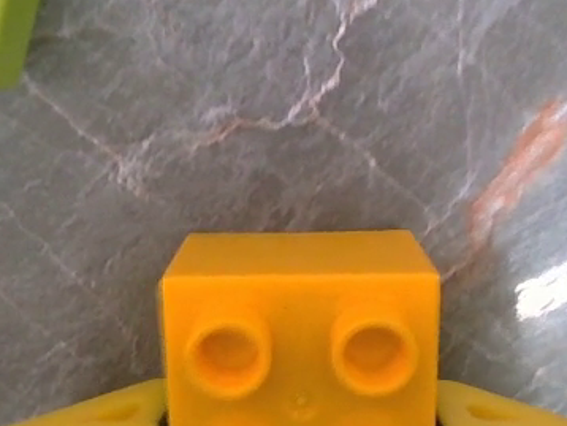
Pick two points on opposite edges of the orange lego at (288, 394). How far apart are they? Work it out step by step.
Actual size ≈ 3.1 cm
Edges: (168, 394), (434, 394)
Apparent size = 434 - 168 = 266 px
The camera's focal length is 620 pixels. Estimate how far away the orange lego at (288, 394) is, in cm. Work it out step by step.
Depth = focal length × actual size / apparent size = 620 × 3.1 / 266 = 7.2 cm
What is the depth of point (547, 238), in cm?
8.9
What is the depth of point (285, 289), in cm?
7.0
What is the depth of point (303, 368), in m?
0.071
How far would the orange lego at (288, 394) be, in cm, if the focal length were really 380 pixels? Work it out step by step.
Depth = focal length × actual size / apparent size = 380 × 3.1 / 266 = 4.4 cm
